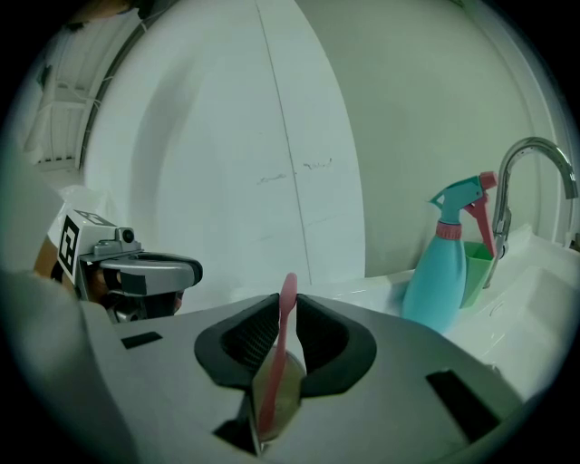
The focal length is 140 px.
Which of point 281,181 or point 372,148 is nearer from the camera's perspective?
point 281,181

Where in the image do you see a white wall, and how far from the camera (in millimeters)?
[227,136], 199 millimeters

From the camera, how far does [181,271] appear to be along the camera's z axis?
0.10m

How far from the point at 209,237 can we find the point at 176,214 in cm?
11.2

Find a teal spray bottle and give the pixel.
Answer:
(437, 272)

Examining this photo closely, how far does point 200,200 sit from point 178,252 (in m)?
0.16

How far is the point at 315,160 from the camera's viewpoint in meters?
0.18

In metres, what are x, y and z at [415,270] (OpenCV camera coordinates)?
(0.171, 0.056, 0.145)

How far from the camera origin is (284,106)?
0.553ft

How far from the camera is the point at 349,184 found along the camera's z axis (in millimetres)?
181

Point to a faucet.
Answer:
(533,142)

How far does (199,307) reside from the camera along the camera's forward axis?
321 millimetres

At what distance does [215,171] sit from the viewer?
220 mm

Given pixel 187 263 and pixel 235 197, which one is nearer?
pixel 187 263

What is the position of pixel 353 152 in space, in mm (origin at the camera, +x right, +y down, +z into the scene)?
(90, -109, 168)

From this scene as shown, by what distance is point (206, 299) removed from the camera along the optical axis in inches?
12.13

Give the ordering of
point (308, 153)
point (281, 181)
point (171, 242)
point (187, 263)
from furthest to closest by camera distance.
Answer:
point (171, 242) → point (281, 181) → point (308, 153) → point (187, 263)

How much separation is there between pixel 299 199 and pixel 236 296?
24.5cm

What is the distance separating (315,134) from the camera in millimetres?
172

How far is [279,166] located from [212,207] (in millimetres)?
148
